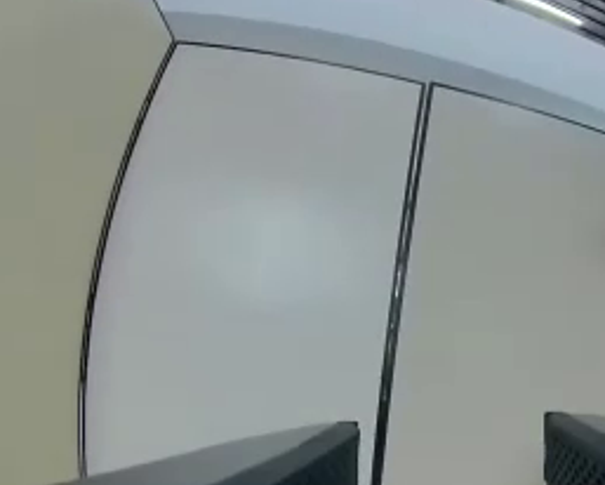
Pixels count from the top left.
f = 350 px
point (479, 182) distance from viewpoint (inches) = 39
point (523, 109) vs point (521, 474) nearer = point (521, 474)
straight-line distance point (347, 276) to point (521, 474) (inches) = 32
